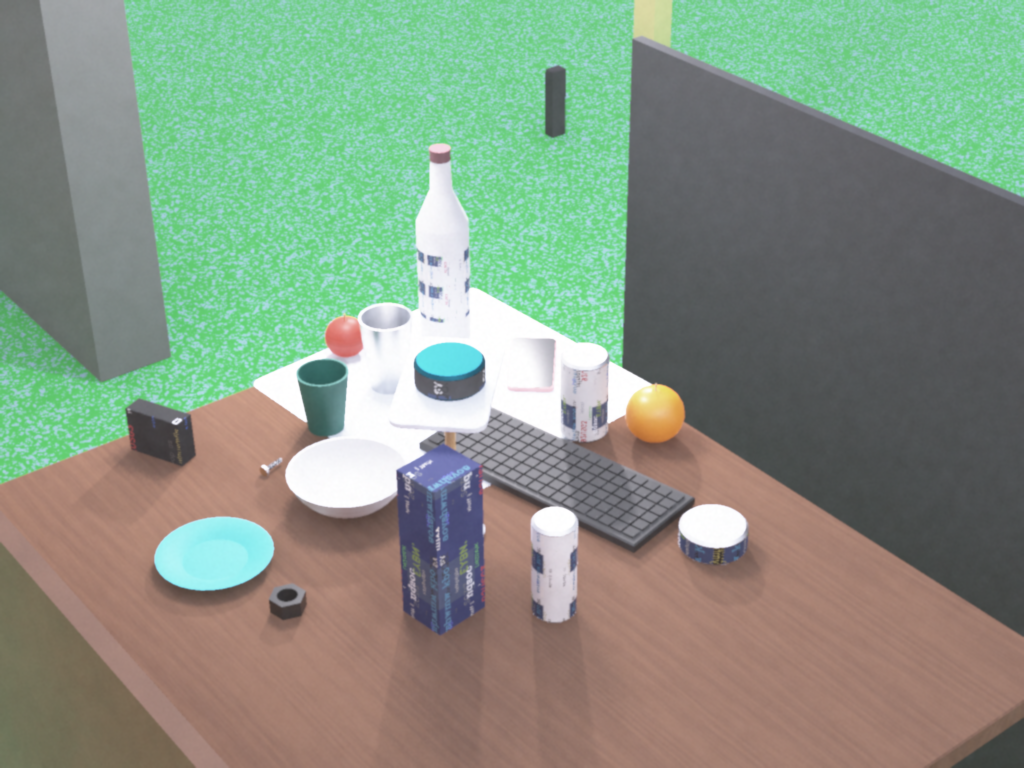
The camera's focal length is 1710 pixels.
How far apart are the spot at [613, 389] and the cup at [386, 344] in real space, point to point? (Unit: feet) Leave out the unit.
1.1
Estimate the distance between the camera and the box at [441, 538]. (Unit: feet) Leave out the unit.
6.3
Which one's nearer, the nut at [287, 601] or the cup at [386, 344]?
nut
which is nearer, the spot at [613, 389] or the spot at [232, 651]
spot at [232, 651]
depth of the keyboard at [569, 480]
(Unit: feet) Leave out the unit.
7.3
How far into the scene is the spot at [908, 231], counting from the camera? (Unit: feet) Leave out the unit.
7.6
